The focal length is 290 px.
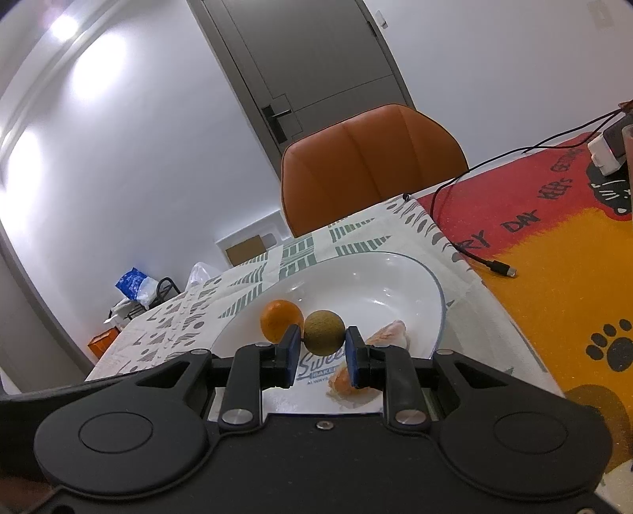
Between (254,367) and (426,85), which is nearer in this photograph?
(254,367)

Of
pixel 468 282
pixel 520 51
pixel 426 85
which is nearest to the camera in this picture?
pixel 468 282

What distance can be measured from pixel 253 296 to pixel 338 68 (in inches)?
58.92

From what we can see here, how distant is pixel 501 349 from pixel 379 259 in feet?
0.458

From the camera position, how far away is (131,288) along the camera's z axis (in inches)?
66.00

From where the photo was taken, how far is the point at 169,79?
1.330 meters

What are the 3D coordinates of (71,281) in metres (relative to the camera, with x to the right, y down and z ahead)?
(-2.152, 0.170, 1.818)

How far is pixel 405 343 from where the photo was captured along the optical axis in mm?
193

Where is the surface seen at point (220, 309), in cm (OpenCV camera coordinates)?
(-15.0, 6.9, 40.5)

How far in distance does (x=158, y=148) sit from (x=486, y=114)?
1.738m

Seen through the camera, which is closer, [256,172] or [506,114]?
[506,114]

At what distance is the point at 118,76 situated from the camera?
126.0 cm

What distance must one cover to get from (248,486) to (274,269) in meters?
0.401

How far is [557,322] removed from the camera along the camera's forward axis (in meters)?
0.160

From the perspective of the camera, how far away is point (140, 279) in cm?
177.2

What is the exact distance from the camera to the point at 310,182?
0.697 m

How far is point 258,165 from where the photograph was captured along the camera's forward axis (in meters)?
1.599

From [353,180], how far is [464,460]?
732 millimetres

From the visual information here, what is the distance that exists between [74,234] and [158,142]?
41.96 inches

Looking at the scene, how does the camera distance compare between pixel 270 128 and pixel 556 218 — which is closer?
pixel 556 218

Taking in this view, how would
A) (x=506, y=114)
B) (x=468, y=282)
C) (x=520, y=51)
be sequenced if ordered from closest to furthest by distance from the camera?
(x=468, y=282)
(x=520, y=51)
(x=506, y=114)

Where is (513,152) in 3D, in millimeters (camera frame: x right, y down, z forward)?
(364, -210, 458)

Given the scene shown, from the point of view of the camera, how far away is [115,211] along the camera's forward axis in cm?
163.7
